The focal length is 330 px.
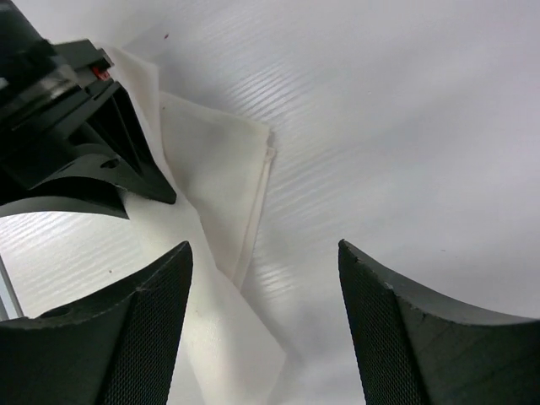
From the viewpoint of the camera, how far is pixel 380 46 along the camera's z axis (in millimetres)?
204

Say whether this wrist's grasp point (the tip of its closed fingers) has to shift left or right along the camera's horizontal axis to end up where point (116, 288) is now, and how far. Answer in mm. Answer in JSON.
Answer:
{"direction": "left", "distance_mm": 41}

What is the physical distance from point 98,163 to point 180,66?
0.12 m

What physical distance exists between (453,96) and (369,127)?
0.05 m

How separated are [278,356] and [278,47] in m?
0.21

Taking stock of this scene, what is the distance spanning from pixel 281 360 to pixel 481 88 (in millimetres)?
216

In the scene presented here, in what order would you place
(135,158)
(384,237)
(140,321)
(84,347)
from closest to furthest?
1. (84,347)
2. (140,321)
3. (135,158)
4. (384,237)

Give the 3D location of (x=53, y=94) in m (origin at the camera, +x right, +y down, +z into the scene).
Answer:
(-0.070, -0.036, 0.107)

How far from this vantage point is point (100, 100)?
0.15 metres

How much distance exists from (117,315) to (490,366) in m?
0.07

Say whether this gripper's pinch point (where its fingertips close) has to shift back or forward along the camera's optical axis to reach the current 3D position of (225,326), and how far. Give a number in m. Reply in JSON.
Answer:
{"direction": "forward", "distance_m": 0.051}

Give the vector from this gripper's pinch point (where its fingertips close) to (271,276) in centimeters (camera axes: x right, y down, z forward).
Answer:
(0.4, 2.9, 7.7)

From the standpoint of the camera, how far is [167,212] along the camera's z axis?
211 millimetres

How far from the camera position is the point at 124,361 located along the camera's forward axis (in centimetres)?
7.8

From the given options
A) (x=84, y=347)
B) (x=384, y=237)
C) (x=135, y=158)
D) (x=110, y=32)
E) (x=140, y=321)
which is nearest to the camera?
(x=84, y=347)

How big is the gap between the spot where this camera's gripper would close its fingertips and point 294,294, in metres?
0.09

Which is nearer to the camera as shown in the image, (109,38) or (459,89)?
(459,89)

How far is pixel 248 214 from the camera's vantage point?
22.7 centimetres

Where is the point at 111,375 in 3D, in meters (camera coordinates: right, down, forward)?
(-0.035, 0.038, 0.072)

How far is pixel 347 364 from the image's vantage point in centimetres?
22.0

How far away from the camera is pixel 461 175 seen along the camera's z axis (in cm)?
19.9

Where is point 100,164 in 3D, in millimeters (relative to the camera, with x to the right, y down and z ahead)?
(-74, -17, 145)

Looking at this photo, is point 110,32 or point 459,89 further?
point 110,32

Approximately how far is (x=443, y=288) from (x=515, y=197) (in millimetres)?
69

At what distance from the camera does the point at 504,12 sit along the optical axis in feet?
0.62

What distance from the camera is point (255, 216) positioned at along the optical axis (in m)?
0.23

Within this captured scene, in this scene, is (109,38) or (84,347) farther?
(109,38)
